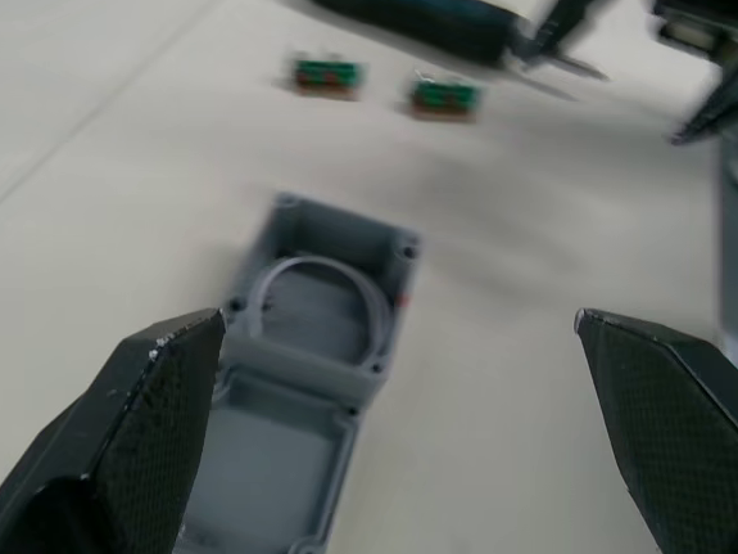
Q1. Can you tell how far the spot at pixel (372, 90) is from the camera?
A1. That's 341 mm.

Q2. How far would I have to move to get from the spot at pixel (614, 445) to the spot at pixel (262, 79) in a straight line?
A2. That's roughly 310 mm.

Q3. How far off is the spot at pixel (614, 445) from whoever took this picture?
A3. Its depth is about 90 mm.

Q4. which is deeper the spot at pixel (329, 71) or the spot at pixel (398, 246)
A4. The spot at pixel (329, 71) sits farther back.

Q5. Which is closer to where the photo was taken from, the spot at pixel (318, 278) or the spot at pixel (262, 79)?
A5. The spot at pixel (318, 278) is in front.

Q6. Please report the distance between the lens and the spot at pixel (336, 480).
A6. About 201 mm from the camera.

